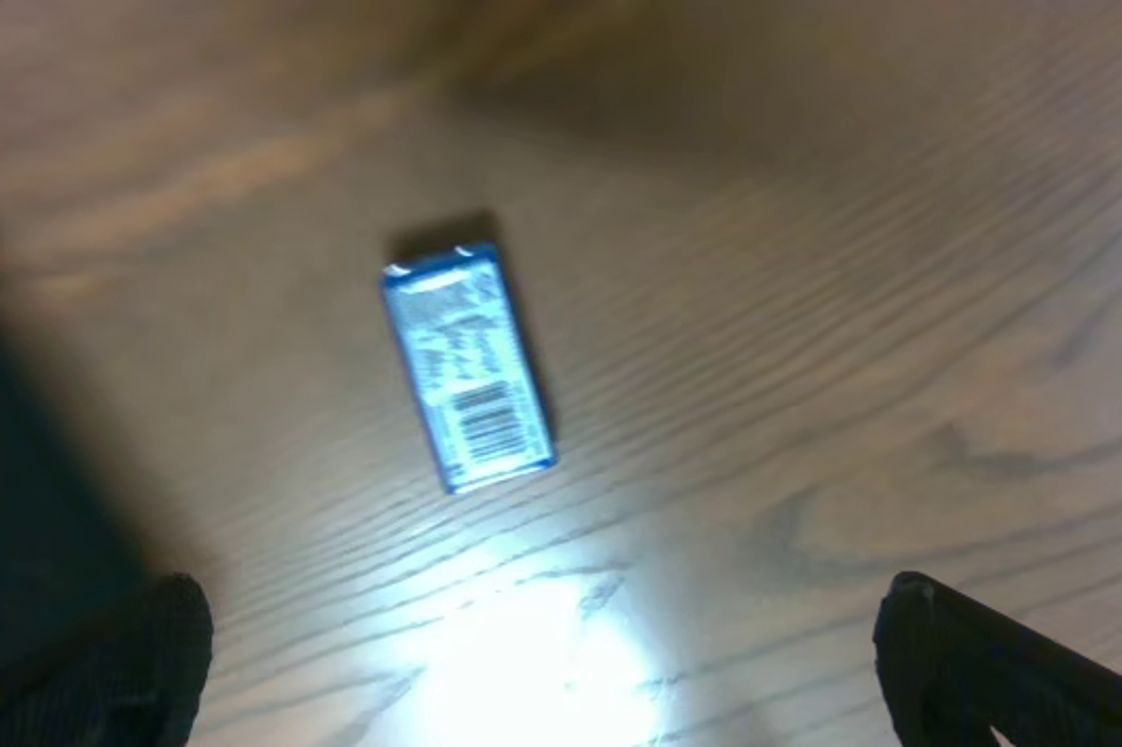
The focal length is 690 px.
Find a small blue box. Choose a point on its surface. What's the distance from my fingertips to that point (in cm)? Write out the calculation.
Where the fingertips would meet: at (538, 629), depth ≈ 9.5 cm
Small blue box: at (449, 303), depth ≈ 21.7 cm
Forward = object depth − fingertip depth = 21.7 − 9.5 = 12.2 cm
Right of the fingertips ≈ -2.8 cm
Down from the fingertips ≈ -5.8 cm
Straight-line distance = √(forward² + right² + down²) = √(12.2² + (-2.8)² + (-5.8)²) = 13.8 cm
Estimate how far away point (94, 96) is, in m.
0.23
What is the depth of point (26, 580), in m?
0.20
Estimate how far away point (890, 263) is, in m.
0.24
